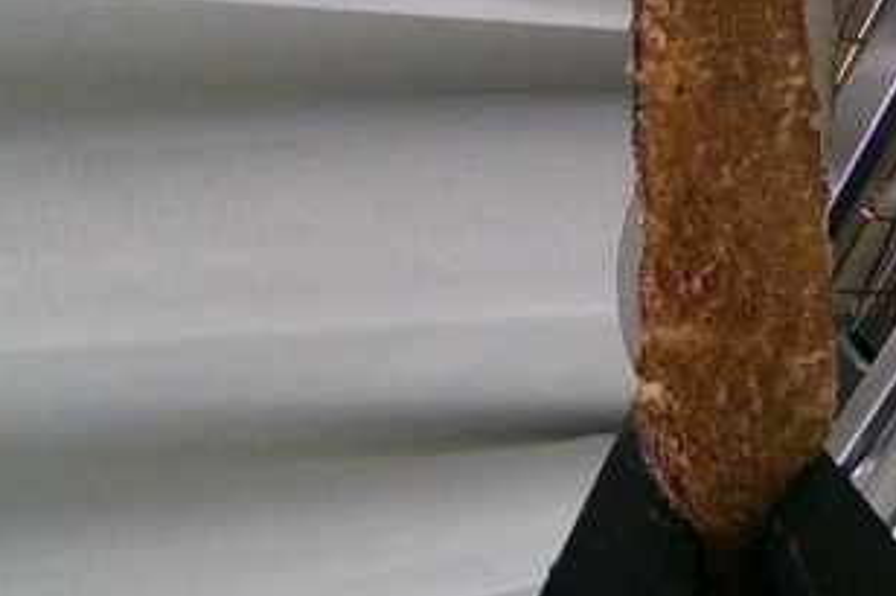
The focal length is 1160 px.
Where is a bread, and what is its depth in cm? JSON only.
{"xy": [734, 13], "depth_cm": 8.8}
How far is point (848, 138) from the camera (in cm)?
28.6
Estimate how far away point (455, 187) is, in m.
0.411
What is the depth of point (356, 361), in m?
0.502
